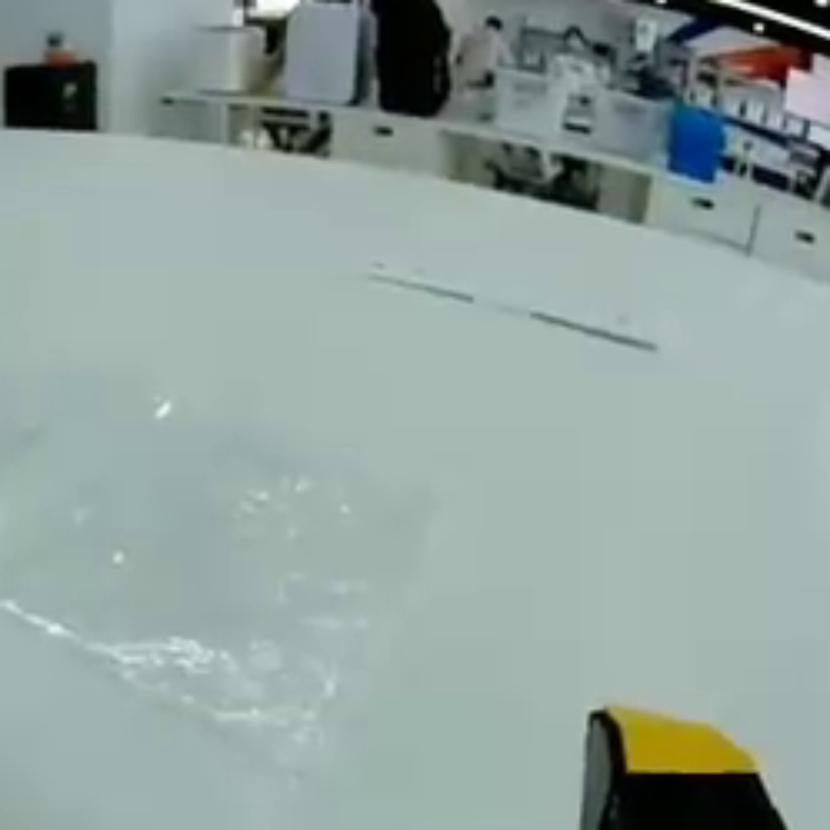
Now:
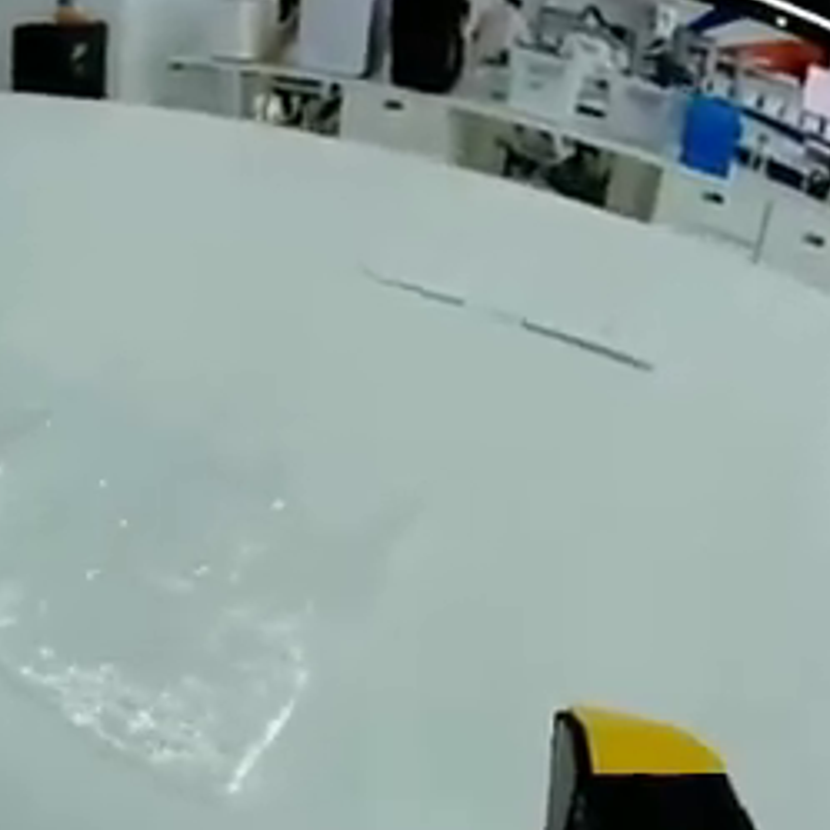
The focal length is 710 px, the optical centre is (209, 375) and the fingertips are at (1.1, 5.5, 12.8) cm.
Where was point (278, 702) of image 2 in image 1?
[322, 680]
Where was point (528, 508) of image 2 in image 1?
[552, 483]
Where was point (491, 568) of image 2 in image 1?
[520, 543]
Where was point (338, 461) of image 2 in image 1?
[360, 449]
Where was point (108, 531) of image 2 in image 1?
[134, 520]
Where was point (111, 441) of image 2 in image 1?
[133, 436]
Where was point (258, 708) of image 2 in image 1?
[303, 686]
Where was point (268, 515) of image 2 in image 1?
[293, 498]
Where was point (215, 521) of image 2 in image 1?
[239, 507]
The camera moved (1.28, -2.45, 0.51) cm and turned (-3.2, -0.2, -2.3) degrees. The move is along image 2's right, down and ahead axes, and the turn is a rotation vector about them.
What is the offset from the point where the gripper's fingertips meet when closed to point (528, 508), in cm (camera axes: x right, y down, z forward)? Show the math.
Match in image 1: (552, 483)
Lens distortion: significant, but it mostly cancels in the depth
Corrected for the turn = (552, 483) rotated by (3.2, 0.2, 2.3) degrees = (549, 456)
Shift in y = 456 - 508 = -52 px
Pixels from centre = 456 - 375 = 81 px
Depth = (focal length · move down - pixels from centre · move ahead) / shift = (710 · (-2.45) - 81 · 0.51) / (-52) = (-1739.5 - 41.31) / (-52) = -1780.81 / (-52) = 34.2 cm
Right of the camera ≈ 16.8 cm
Down from the camera ≈ 7.0 cm
From the fingertips = (right, down, depth) - fingertips = (16.8, 7.0, 34.2) - (1.1, 5.5, 12.8) = (15.7, 1.5, 21.4) cm
Between the fingers? no
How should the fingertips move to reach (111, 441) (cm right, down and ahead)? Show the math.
Match in image 1: (133, 436)
Lens distortion: small
Corrected for the turn = (133, 436) rotated by (3.2, 0.2, 2.3) degrees = (134, 393)
Shift in y = 393 - 441 = -48 px
Pixels from centre = 393 - 375 = 18 px
Depth = (focal length · move down - pixels from centre · move ahead) / shift = (710 · (-2.45) - 18 · 0.51) / (-48) = (-1739.5 - 9.18) / (-48) = -1748.68 / (-48) = 36.4 cm
Right of the camera = (x - centre x) · depth / focal length = (111 - 209) · 36.4 / 710 = -5.0 cm
Down from the camera = (y - centre y) · depth / focal length = (441 - 375) · 36.4 / 710 = 3.4 cm
From the fingertips = (right, down, depth) - fingertips = (-5.0, 3.4, 36.4) - (1.1, 5.5, 12.8) = (-6.1, -2.1, 23.6) cm
Between the fingers? no
